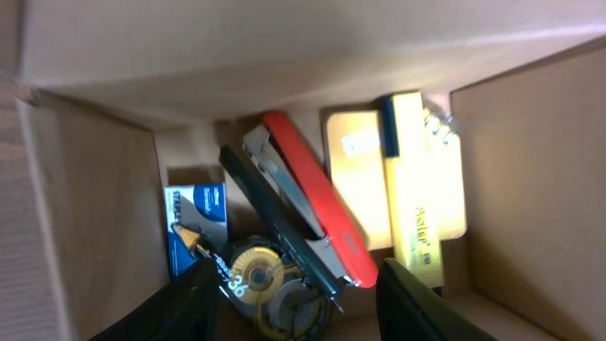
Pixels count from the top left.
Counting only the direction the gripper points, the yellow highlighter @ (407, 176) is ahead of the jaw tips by 3.2 inches.
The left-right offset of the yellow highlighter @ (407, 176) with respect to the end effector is 2.4 inches to the right.
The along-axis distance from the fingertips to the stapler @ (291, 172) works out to 2.9 inches.
